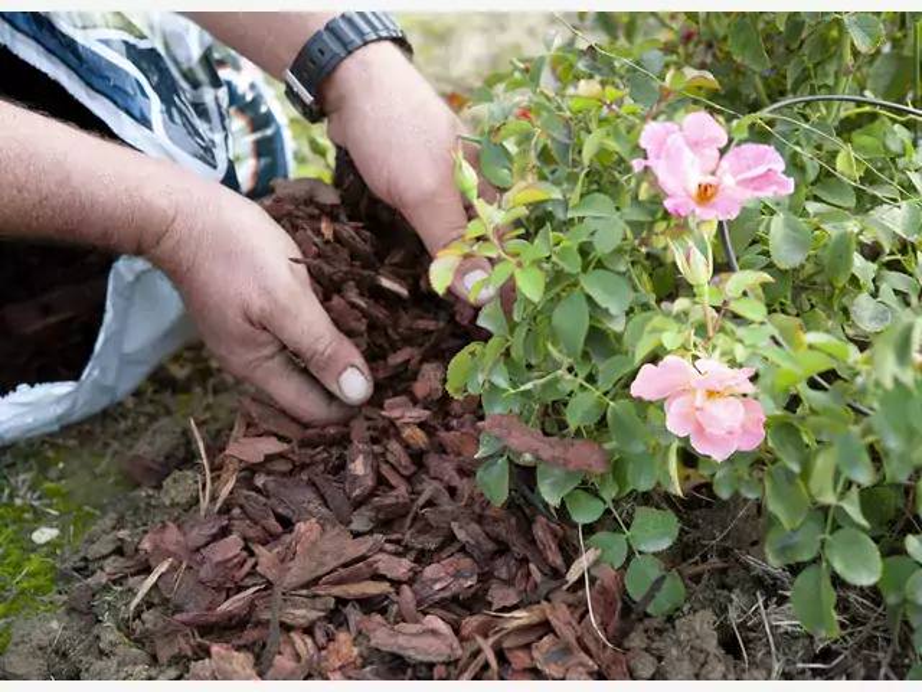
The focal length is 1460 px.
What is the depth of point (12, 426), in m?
0.900
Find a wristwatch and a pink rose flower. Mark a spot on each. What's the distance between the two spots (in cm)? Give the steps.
Wristwatch: at (334, 55), depth ≈ 89.0 cm
Pink rose flower: at (708, 170), depth ≈ 65.2 cm
Offset across the image ≈ 21.2 cm
Depth offset = 89.0 − 65.2 = 23.8 cm
Total distance = √(offset across the image² + depth offset²) = √(21.2² + 23.8²) = 31.9 cm
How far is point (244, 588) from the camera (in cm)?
76.8
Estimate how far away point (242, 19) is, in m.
0.933
